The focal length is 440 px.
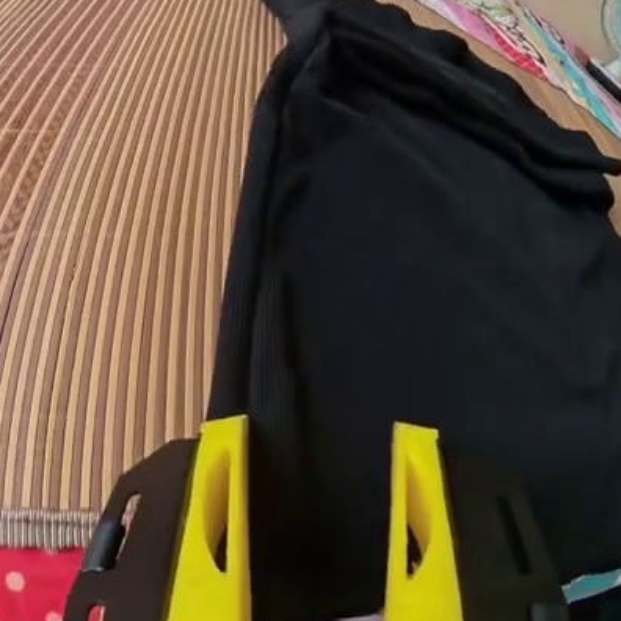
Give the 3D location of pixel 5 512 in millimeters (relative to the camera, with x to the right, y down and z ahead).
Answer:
(-153, 89, 173)

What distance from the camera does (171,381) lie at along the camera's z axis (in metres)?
0.24

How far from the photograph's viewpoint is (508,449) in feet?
1.02

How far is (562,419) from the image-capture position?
13.93 inches

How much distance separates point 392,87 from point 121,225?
15.11 inches

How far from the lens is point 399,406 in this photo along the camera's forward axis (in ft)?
0.94

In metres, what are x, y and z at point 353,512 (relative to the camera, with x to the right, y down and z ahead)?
(0.025, 0.115, 0.237)

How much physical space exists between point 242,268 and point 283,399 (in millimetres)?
86

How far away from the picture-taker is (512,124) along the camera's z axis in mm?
585

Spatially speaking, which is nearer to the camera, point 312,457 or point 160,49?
point 312,457

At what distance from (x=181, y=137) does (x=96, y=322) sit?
0.19m

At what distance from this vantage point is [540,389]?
1.179ft

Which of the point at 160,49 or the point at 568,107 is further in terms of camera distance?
the point at 568,107

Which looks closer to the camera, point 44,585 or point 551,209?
point 44,585

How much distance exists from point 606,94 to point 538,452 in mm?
1865

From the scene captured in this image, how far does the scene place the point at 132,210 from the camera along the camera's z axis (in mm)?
302

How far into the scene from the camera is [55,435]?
205mm

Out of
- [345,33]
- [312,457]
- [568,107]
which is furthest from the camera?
[568,107]

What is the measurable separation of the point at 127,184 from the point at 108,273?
8.4cm

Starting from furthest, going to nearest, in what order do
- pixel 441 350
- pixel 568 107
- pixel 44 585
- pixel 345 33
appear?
pixel 568 107
pixel 345 33
pixel 441 350
pixel 44 585

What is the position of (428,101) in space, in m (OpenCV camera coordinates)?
(0.143, -0.270, 0.533)

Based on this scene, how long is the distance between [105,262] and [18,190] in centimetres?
9.8

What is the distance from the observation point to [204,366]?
0.26m
